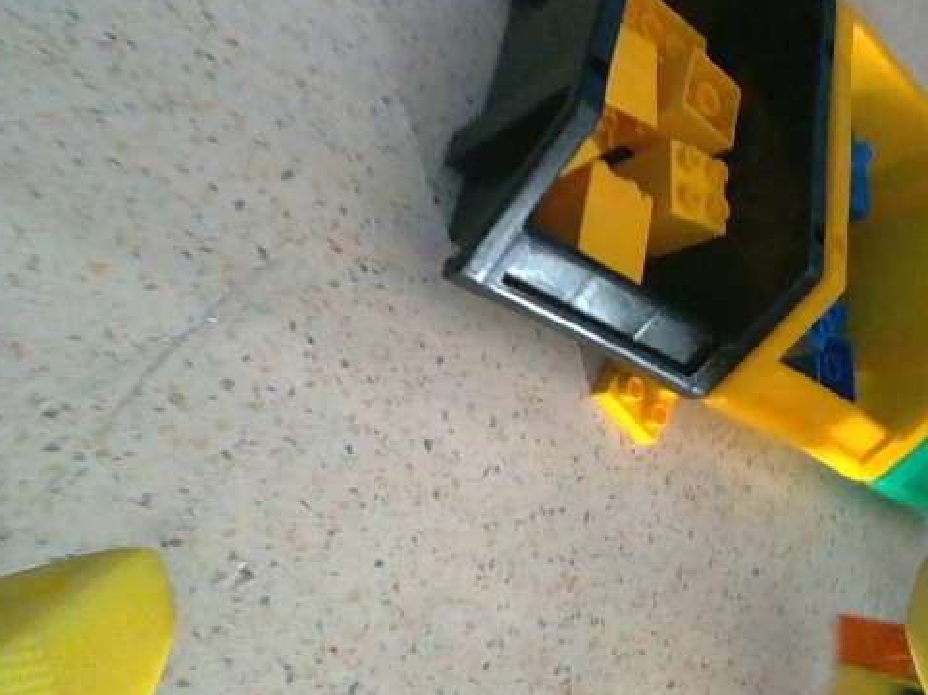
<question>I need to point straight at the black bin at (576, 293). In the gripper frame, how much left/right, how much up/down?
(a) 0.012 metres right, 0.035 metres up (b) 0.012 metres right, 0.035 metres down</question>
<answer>b</answer>
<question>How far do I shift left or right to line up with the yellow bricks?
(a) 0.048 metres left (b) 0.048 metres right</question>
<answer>b</answer>
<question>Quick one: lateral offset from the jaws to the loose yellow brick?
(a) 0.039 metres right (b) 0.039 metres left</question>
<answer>a</answer>
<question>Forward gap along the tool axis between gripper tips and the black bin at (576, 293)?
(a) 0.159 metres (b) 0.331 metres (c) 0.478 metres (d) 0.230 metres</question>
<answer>a</answer>
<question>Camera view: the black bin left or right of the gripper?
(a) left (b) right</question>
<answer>b</answer>
